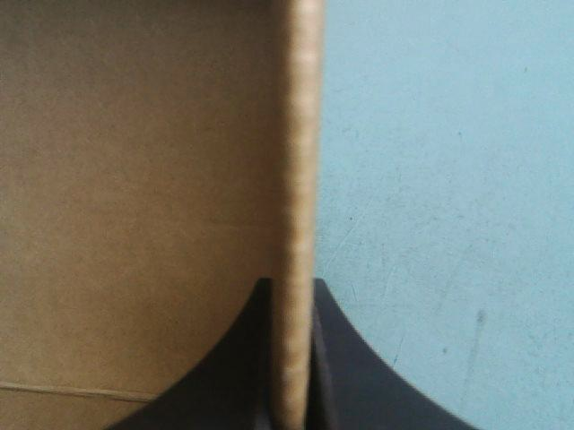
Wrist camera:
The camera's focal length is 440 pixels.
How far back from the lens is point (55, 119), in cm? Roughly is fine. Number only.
16
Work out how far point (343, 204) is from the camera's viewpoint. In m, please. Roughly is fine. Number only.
0.35
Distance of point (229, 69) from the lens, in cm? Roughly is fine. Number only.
15
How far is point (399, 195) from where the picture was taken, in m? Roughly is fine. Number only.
0.35
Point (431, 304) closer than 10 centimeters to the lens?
no
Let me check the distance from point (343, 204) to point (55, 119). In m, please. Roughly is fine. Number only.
0.23
